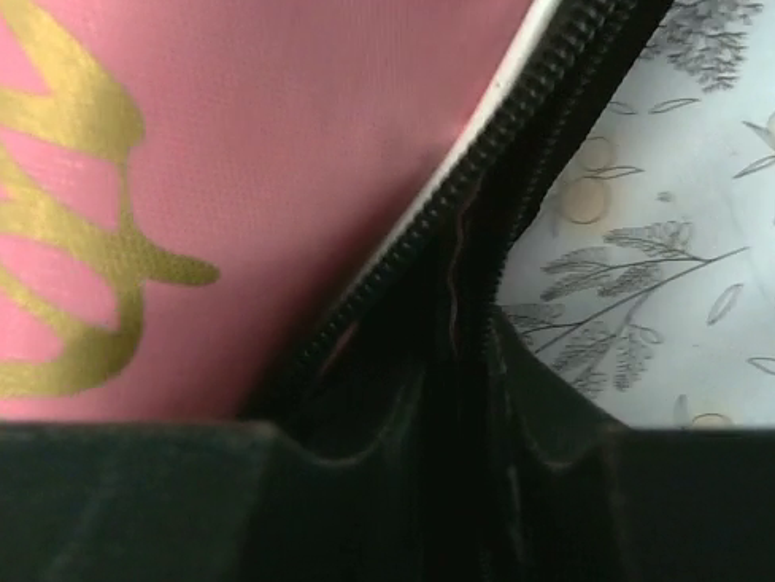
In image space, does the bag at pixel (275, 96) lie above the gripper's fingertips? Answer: yes
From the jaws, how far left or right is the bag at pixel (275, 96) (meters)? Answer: left 0.024
